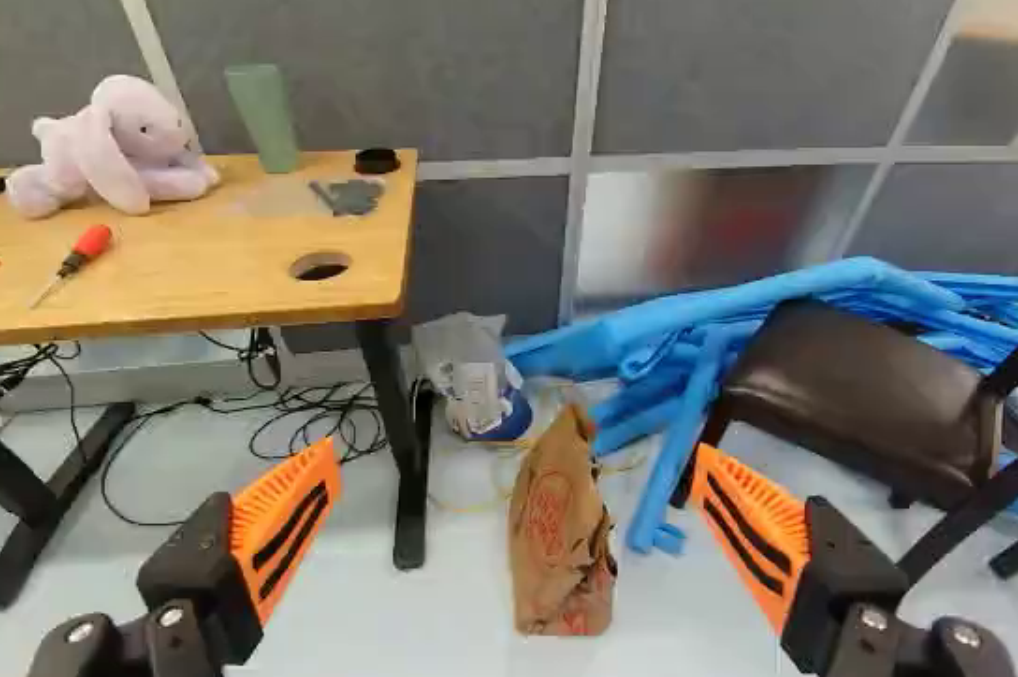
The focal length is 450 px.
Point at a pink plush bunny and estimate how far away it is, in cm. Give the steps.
Pixel: (115, 148)
Opposite edges: (108, 77), (113, 206)
Apparent span = sqrt((113 - 108)**2 + (206 - 77)**2) = 129 px
Actual span ~ 18.7 cm
Depth = focal length * actual span / apparent span = 450 * 18.7 / 129 = 65.2 cm
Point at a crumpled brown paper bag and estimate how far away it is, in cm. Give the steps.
Pixel: (558, 533)
Opposite edges: (551, 421), (568, 635)
Apparent span = sqrt((568 - 551)**2 + (635 - 421)**2) = 215 px
Actual span ~ 41.9 cm
Depth = focal length * actual span / apparent span = 450 * 41.9 / 215 = 87.7 cm
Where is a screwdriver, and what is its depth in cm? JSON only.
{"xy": [73, 262], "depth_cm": 57.2}
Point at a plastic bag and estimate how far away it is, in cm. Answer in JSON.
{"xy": [476, 378], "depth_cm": 110.6}
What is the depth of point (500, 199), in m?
1.103
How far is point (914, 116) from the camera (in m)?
1.108
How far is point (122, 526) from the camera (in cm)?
105.2
